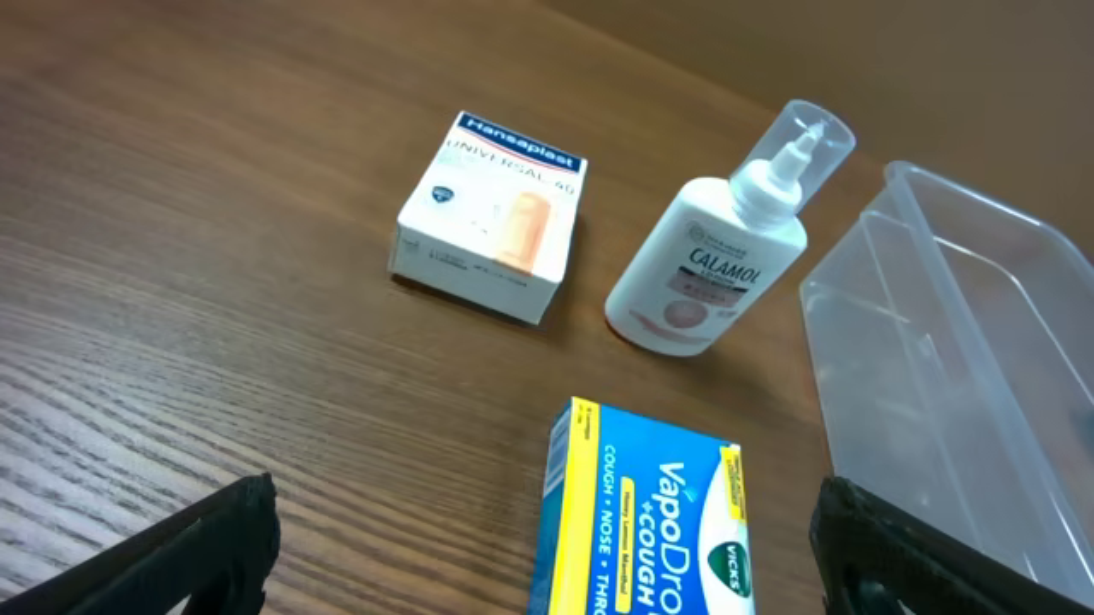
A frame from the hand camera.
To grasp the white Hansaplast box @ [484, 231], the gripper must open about 7.8 cm.
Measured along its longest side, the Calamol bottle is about 14.0 cm.
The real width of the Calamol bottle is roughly 5.9 cm.
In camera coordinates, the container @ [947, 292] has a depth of 24.9 cm.
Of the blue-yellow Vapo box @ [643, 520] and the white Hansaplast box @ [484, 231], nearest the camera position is the blue-yellow Vapo box.
